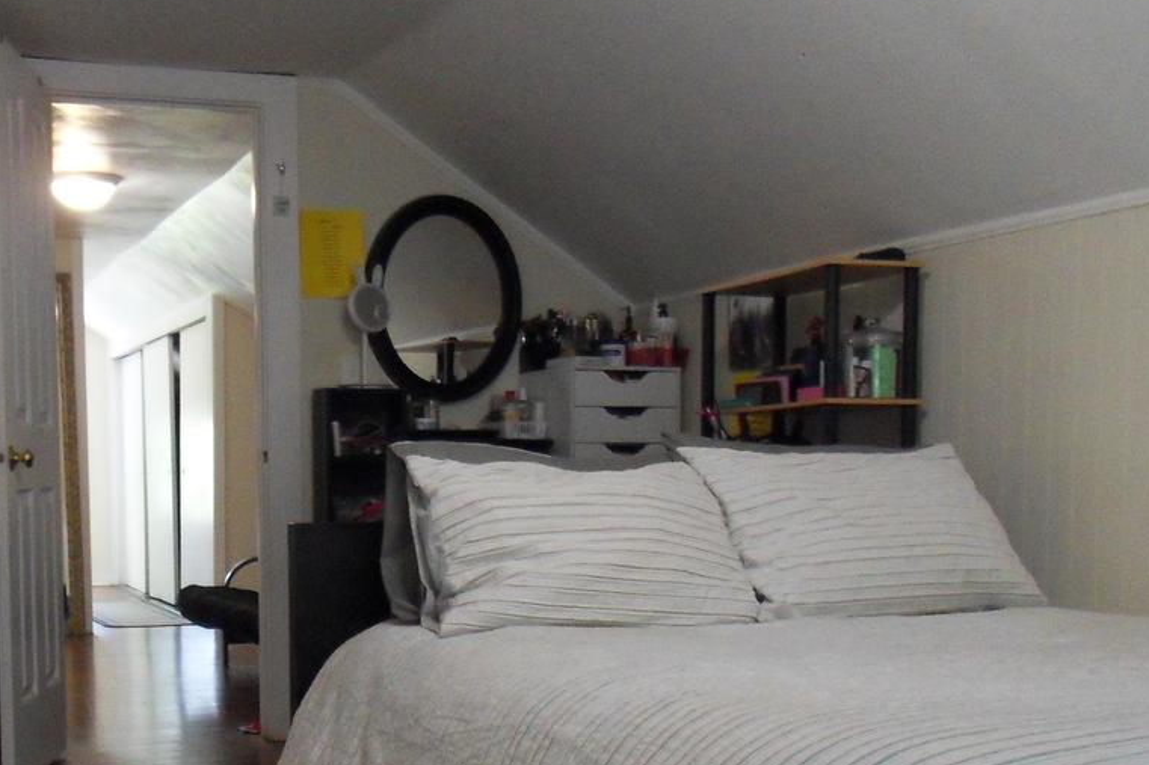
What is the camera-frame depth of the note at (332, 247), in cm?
495.1
